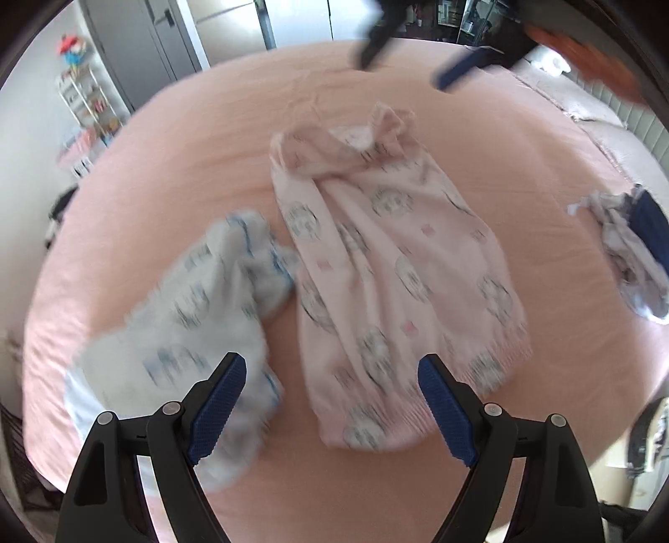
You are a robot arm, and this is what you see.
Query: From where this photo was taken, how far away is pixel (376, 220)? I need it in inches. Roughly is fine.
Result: 9
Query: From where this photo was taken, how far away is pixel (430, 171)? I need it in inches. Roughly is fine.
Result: 9
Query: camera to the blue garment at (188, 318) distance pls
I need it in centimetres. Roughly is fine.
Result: 17
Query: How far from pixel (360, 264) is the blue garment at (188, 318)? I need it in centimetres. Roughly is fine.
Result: 14
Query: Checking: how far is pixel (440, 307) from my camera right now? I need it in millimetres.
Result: 181
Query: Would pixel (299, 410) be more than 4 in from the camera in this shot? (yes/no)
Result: yes
